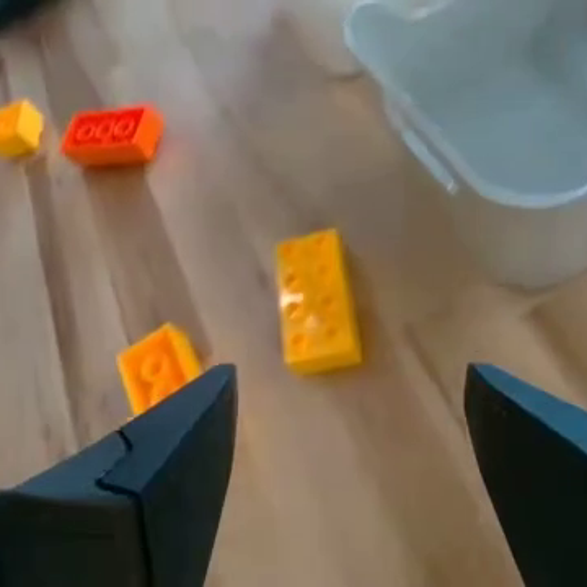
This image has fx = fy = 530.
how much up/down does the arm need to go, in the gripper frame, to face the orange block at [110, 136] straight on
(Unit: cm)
up: 3.2 centimeters
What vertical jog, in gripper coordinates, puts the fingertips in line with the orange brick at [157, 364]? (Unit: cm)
down: 6.6 centimeters
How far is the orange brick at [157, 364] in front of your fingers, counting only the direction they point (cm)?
13.3 centimeters
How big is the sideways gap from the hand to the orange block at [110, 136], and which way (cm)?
left: 14.1 centimeters
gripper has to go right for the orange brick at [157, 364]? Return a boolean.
false
